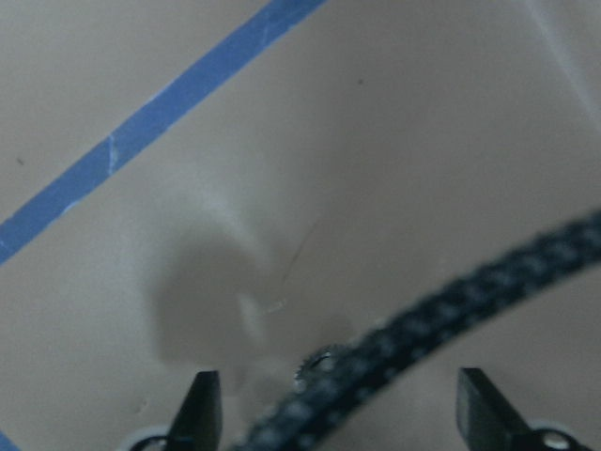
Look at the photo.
Query: Distance of the spot at column 315, row 196 from the lens? Tell me briefly.
Result: Roughly 14 cm.
Query: From this vantage point, how far off is the spot at column 118, row 349? Tell me briefly.
Result: Around 15 cm.
Query: What depth does the camera see the spot at column 566, row 300 at? Tell me briefly.
Result: About 15 cm.
Query: Range to the spot at column 73, row 325? Tell me briefly.
Result: Looks like 15 cm.
Query: what depth is the spot at column 183, row 36 at
Tell me briefly.
Result: 13 cm, roughly.
Query: Tell me the distance from the camera to the spot at column 386, row 416. Tell me briefly.
Result: Estimated at 16 cm.
Query: Tell me the distance from the viewpoint to the spot at column 451, row 230. Answer in a sentence.
Result: Its depth is about 15 cm.
Query: need distance the spot at column 386, row 416 to the spot at column 118, row 349
Tell me briefly.
Result: Looks like 10 cm.
